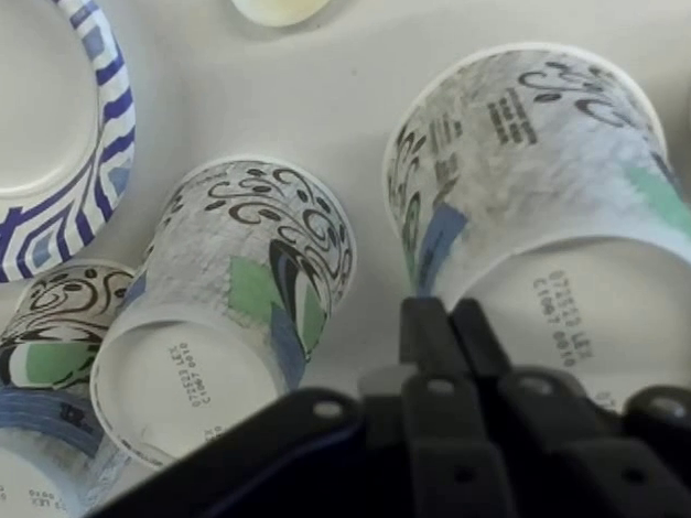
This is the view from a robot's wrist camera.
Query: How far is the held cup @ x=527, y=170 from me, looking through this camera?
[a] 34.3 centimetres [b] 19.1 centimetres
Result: [b]
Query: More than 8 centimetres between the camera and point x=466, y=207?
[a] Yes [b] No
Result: [a]
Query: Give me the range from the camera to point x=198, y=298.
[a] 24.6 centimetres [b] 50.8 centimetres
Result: [a]
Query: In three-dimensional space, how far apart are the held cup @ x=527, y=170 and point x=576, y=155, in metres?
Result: 0.013 metres
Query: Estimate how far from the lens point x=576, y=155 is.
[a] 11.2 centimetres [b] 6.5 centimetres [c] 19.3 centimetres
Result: [c]
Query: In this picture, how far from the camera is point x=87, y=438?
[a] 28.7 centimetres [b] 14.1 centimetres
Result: [a]
